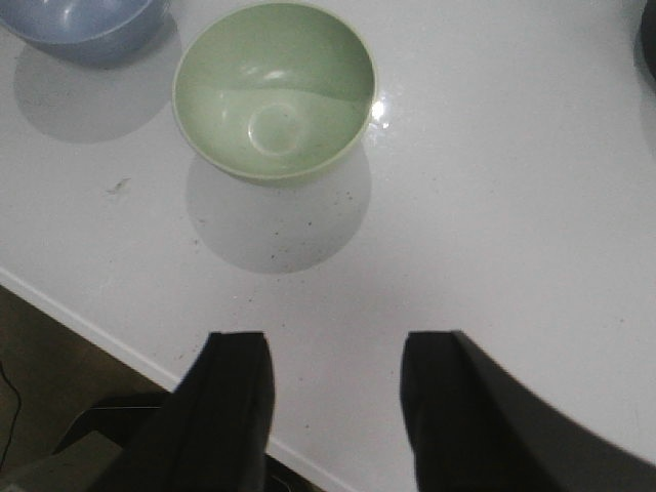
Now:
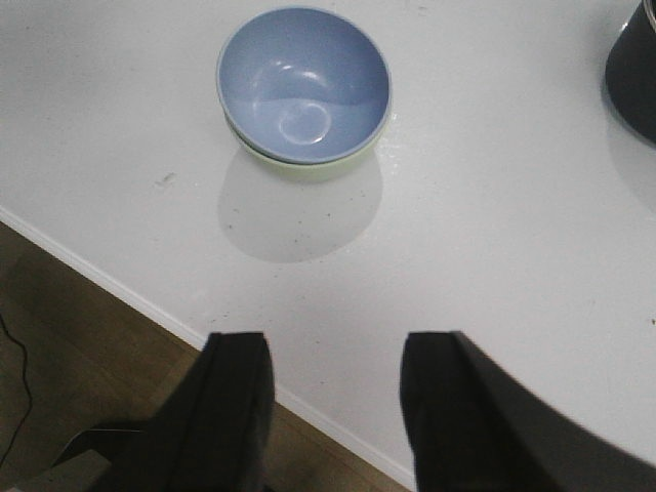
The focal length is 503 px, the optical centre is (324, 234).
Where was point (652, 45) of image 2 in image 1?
out of view
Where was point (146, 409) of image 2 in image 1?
[150, 383]
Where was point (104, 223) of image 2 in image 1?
[50, 244]
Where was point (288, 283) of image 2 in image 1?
[264, 309]
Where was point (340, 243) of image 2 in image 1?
[324, 258]
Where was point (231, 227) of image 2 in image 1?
[196, 242]
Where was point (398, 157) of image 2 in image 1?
[390, 148]
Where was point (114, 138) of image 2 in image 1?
[57, 138]
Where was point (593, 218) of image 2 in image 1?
[622, 217]
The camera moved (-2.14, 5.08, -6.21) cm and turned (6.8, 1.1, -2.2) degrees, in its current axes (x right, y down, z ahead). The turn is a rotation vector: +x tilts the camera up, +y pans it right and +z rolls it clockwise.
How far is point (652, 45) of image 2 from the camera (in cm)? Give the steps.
Same point in image 1: out of view, so can't triangulate
Depth by eye: about 39.7 cm
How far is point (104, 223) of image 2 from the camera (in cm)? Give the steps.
Same point in image 1: (50, 244)
Lens distortion: small
Corrected for the turn = (50, 244) rotated by (-6.8, -1.1, 2.2) degrees = (34, 294)
Parallax in y = 294 - 223 = 71 px
Pixels from centre = 294 - 234 = 60 px
Depth = (focal length * move down - pixels from centre * move ahead) / parallax = (503 * 5.08 - 60 * (-6.21)) / 71 = (2555.24 - (-372.6)) / 71 = 2927.84 / 71 = 41.2 cm
